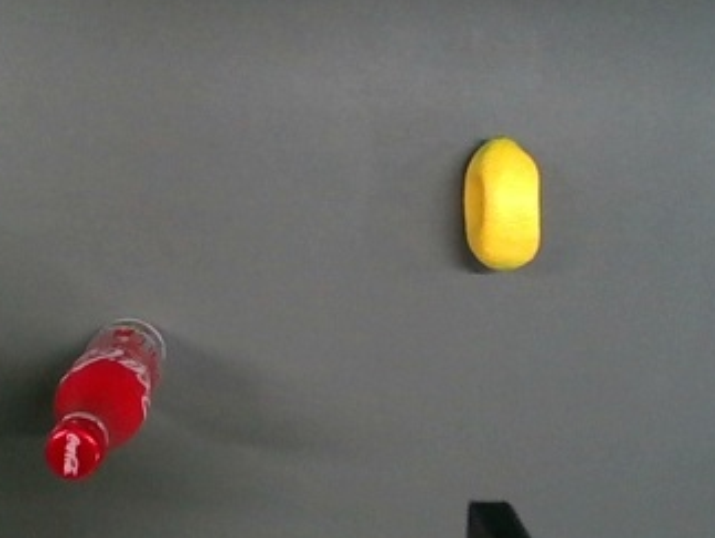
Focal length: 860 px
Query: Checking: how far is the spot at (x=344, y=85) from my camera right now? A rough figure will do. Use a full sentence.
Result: The spot at (x=344, y=85) appears at a camera distance of 580 mm.
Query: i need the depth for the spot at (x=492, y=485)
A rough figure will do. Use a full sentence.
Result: The z-distance from the camera to the spot at (x=492, y=485) is 637 mm.
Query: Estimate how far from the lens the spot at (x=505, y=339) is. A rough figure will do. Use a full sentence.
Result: From the viewpoint of this photo, the spot at (x=505, y=339) is 621 mm away.
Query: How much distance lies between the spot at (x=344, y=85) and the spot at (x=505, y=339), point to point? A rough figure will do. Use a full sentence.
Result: From the spot at (x=344, y=85) to the spot at (x=505, y=339) it is 212 mm.
